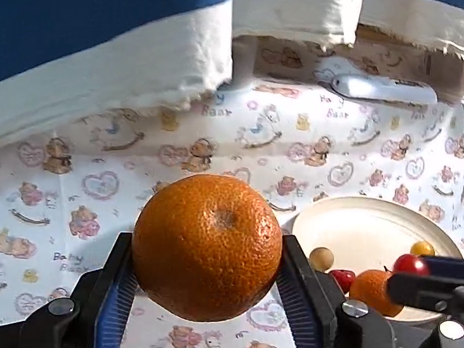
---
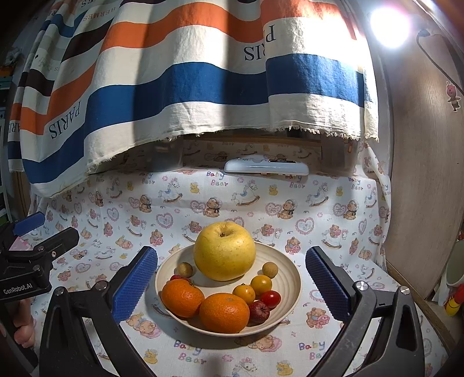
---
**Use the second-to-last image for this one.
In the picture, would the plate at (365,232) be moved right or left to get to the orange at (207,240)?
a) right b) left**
b) left

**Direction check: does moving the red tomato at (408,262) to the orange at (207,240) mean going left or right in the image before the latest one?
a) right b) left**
b) left

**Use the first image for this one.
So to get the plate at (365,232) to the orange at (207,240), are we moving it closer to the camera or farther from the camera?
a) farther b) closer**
b) closer

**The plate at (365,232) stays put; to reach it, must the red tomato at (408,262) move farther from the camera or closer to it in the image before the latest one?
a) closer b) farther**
b) farther

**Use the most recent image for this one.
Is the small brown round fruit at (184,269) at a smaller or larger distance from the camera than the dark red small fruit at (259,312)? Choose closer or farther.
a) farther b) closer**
a) farther

